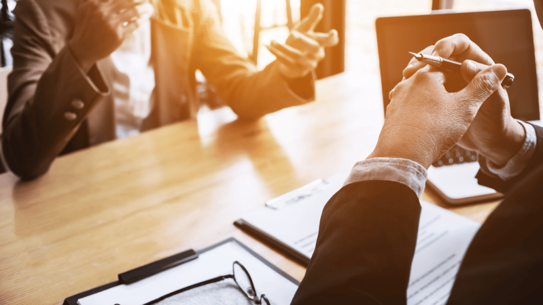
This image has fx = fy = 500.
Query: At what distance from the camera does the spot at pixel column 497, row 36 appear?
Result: Approx. 84.8 centimetres.
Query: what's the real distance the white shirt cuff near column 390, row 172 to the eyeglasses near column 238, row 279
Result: Approx. 24.0 centimetres.
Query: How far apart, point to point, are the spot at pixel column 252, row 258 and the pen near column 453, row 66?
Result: Approx. 34.8 centimetres.
